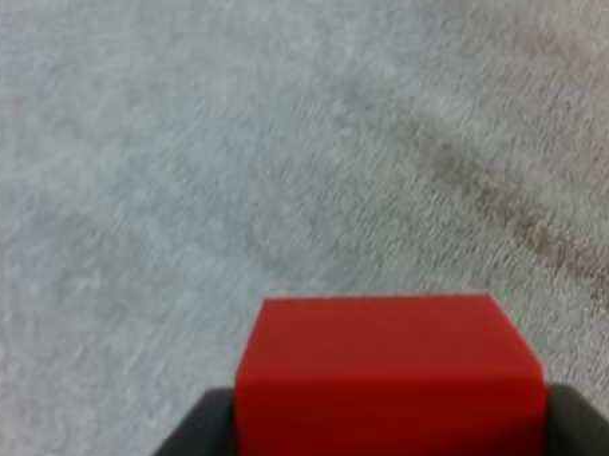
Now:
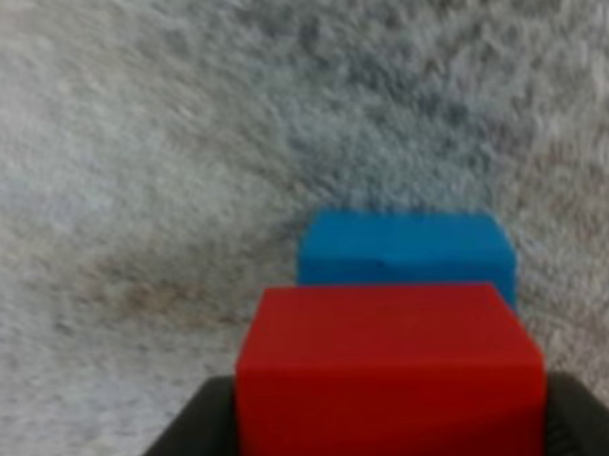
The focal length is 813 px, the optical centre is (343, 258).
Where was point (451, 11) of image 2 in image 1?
hidden
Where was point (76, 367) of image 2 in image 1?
out of view
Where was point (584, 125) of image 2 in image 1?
out of view
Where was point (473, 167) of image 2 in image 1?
out of view
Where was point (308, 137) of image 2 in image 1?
out of view
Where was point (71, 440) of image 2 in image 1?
out of view
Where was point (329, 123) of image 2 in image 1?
out of view
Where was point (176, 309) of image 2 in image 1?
out of view
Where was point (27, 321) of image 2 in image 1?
out of view
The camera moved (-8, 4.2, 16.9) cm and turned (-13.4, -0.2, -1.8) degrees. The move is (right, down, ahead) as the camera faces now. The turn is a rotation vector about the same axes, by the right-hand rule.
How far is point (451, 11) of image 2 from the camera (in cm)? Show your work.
In image 1: hidden, so can't triangulate
Depth by eye ≈ 17.4 cm
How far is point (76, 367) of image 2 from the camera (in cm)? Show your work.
In image 1: out of view, so can't triangulate
Depth by eye ≈ 19.4 cm
